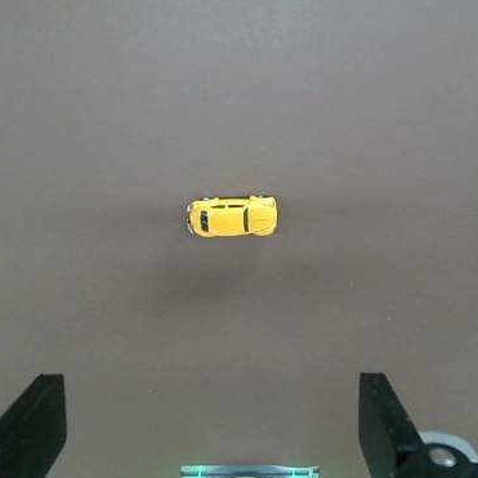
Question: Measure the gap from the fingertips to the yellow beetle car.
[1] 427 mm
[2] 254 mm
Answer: 1

